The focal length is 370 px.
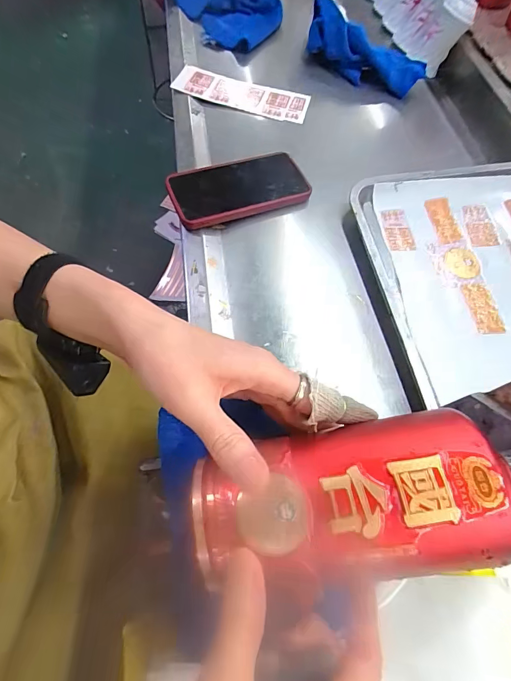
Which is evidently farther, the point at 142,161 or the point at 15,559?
the point at 142,161

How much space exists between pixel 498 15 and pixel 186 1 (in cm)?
60.6

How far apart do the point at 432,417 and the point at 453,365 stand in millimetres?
207

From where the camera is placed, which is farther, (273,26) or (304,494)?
(273,26)

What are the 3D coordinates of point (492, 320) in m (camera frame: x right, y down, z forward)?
(0.253, -0.024, 0.412)

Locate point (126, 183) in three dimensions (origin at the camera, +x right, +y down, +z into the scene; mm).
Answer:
(-543, -658, 1474)

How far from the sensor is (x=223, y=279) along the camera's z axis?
0.396 meters

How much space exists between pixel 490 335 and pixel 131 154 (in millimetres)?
1552

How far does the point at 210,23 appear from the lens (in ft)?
2.094

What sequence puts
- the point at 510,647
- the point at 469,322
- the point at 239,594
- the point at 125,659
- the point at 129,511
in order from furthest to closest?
the point at 469,322
the point at 129,511
the point at 510,647
the point at 125,659
the point at 239,594

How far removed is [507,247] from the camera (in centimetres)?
44.6

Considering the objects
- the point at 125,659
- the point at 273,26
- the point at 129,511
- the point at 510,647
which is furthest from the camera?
the point at 273,26

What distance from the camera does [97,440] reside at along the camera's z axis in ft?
1.196

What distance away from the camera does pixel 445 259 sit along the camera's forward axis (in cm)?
43.5

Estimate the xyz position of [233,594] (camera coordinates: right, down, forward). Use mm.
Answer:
(-11, 119, 182)

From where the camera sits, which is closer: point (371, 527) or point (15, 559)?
point (371, 527)

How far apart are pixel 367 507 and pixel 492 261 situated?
14.55 inches

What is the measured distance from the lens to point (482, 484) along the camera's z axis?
195mm

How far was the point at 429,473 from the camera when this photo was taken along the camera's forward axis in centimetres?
19.9

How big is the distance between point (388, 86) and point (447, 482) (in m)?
0.649

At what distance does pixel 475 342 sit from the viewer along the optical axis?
0.404m

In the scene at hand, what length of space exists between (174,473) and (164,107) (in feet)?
5.668

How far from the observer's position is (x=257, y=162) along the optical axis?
1.496 ft
